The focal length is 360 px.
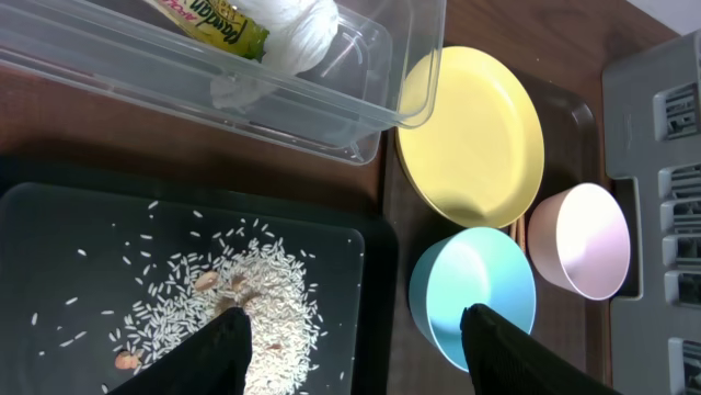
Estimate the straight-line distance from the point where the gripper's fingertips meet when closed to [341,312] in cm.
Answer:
20.7

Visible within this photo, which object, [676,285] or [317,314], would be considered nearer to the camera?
[317,314]

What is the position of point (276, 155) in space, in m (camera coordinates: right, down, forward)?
(-0.062, -0.035, 0.287)

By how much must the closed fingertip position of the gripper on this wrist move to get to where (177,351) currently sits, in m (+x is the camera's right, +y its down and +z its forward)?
(-0.033, -0.004, -0.027)

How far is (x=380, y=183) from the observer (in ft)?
1.06

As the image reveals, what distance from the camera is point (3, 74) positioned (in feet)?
0.73

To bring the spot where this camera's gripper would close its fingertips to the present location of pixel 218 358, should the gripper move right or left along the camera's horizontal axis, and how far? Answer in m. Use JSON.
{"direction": "left", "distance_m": 0.028}

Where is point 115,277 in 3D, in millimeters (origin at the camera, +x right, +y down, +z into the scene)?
(-156, 51, 231)

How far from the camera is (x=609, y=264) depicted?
0.39 m

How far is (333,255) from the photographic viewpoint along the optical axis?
0.969 feet

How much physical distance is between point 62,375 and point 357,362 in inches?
7.80

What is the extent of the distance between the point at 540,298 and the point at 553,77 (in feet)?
0.89

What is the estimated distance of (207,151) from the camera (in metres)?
0.27

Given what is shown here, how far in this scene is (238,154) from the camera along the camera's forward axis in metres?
0.28

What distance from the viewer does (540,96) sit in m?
0.42

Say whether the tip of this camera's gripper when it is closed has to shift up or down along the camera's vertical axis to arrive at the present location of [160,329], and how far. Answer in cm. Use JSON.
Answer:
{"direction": "down", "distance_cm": 5.5}

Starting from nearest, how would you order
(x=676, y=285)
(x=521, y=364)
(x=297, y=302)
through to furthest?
(x=521, y=364) < (x=297, y=302) < (x=676, y=285)

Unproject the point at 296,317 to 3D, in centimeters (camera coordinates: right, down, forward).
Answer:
(-4.4, 9.2, 27.4)

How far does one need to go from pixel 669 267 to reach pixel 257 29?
1.590 ft

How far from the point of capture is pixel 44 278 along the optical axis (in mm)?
216

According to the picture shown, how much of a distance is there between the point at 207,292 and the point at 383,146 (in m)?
0.19

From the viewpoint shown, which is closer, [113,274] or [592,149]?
[113,274]

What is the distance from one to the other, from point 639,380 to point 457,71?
1.322ft

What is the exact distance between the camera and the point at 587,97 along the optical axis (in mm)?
467

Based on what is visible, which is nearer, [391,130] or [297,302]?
[297,302]

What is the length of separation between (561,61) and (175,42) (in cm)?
46.4

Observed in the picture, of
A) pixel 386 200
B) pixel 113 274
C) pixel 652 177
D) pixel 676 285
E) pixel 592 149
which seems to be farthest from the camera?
pixel 592 149
